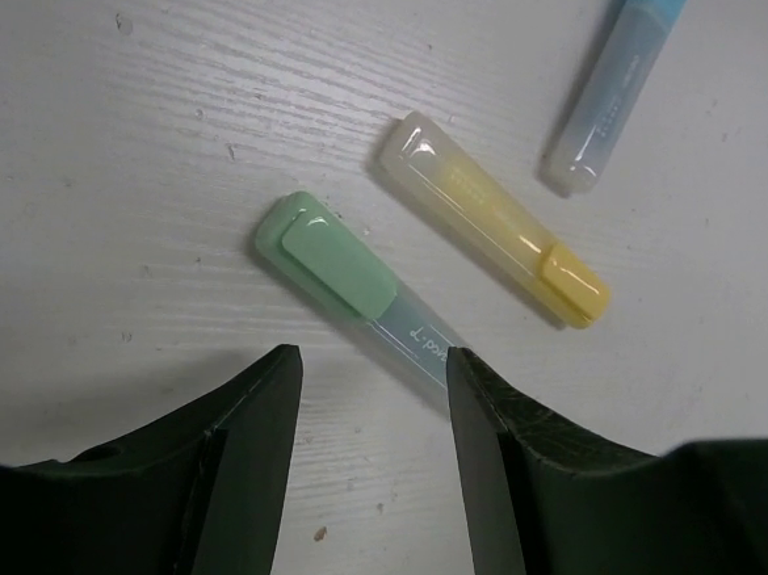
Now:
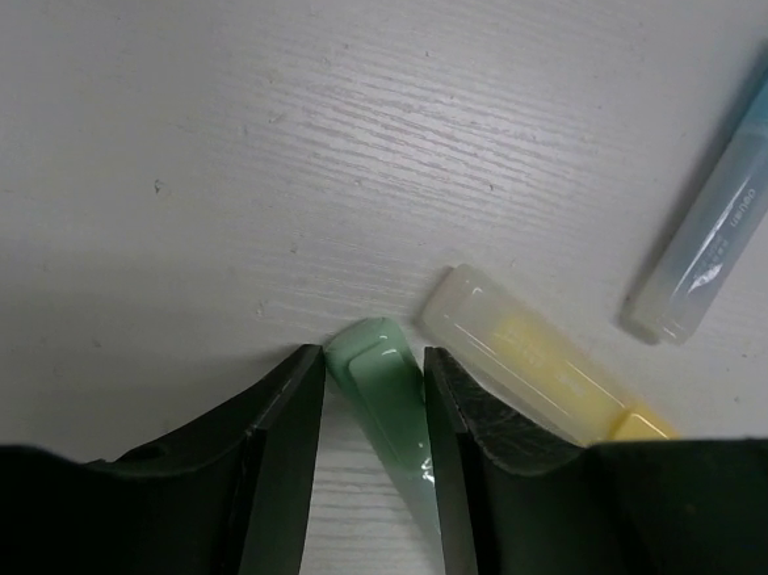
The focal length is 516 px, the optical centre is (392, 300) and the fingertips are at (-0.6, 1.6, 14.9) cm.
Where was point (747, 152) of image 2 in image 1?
[632, 24]
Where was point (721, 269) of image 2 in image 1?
[617, 124]
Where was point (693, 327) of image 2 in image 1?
[597, 178]
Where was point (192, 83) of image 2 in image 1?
out of view
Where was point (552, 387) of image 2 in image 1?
[492, 225]
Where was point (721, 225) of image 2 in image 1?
[615, 87]
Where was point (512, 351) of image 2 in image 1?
[459, 190]
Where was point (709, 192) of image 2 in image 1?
[605, 59]
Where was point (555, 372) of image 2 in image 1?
[495, 209]
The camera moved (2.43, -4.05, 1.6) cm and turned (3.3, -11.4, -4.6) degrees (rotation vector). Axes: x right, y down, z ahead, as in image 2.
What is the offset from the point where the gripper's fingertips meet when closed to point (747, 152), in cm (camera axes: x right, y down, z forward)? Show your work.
Match in image 1: (632, 24)
Lens distortion: small
Corrected for the turn = (632, 24) rotated by (-3.3, 11.4, 4.6) degrees = (785, 55)
Parallax in y = 55 − 152 = -97 px
Pixels from centre = 55 − 300 = -245 px
Depth = (focal length × move down − pixels from centre × move ahead) / parallax = (516 × (-4.05) − (-245) × 1.6) / (-97) = (-2089.8 − (-392)) / (-97) = -1697.8 / (-97) = 17.5 cm
Right of the camera ≈ 12.2 cm
Down from the camera ≈ -5.1 cm
From the fingertips = (right, down, depth) − fingertips = (12.2, -5.1, 17.5) − (-0.6, 1.6, 14.9) = (12.8, -6.7, 2.6) cm
If I closed now, would that point be between the fingertips? no
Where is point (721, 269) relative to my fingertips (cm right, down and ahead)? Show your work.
Match in image 1: (617, 124)
Lens distortion: small
Corrected for the turn = (617, 124) rotated by (-3.3, 11.4, 4.6) degrees = (761, 162)
Parallax in y = 162 − 269 = -107 px
Pixels from centre = 162 − 300 = -138 px
Depth = (focal length × move down − pixels from centre × move ahead) / parallax = (516 × (-4.05) − (-138) × 1.6) / (-107) = (-2089.8 − (-220.8)) / (-107) = -1869 / (-107) = 17.5 cm
Right of the camera ≈ 11.3 cm
Down from the camera ≈ -1.0 cm
From the fingertips = (right, down, depth) − fingertips = (11.3, -1.0, 17.5) − (-0.6, 1.6, 14.9) = (11.9, -2.6, 2.6) cm
If I closed now, would that point be between the fingertips? no
